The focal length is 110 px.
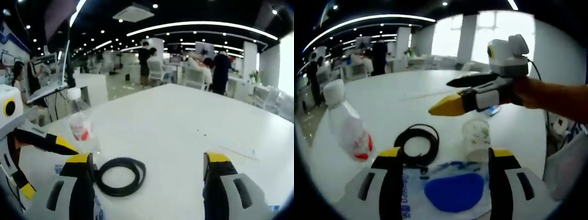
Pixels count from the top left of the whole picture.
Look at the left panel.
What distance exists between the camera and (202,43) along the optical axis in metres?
2.303

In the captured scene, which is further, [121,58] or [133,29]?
[121,58]

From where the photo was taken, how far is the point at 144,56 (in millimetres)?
3144

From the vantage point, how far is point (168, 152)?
264 mm

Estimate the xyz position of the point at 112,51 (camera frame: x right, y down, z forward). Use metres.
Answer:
(-1.623, -2.794, 4.403)

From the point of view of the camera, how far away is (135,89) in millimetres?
3573

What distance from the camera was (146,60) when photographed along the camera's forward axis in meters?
3.147

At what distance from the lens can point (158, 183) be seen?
18.3 cm

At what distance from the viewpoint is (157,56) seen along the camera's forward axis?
251.9cm

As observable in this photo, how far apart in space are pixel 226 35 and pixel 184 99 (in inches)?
211.99

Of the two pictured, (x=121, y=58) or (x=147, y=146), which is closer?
(x=147, y=146)

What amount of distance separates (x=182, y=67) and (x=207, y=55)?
1.037m

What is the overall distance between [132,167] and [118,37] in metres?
5.563

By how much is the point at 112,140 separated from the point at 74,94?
0.180 m

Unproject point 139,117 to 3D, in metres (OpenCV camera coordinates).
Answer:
(-0.030, 0.030, 0.431)

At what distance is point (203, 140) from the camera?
0.291 metres

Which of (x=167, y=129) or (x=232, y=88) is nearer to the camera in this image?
(x=167, y=129)
